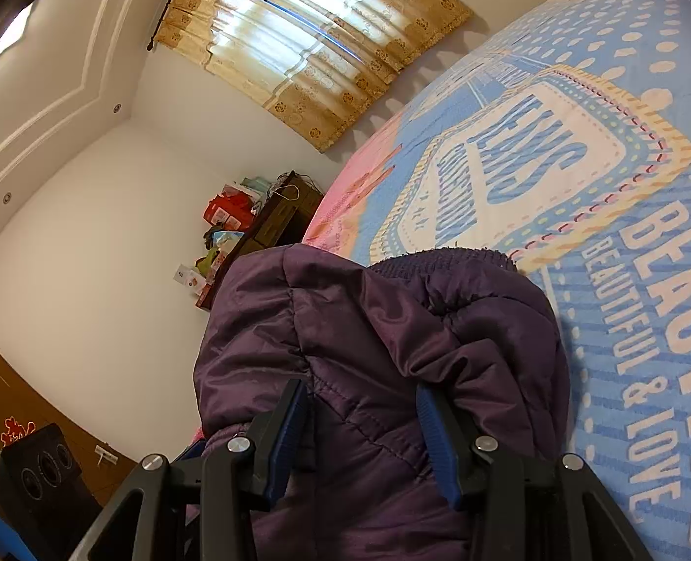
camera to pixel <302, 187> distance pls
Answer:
2.29 metres
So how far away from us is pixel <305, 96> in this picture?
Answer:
1.80 metres
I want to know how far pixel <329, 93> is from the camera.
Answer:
1.74 metres
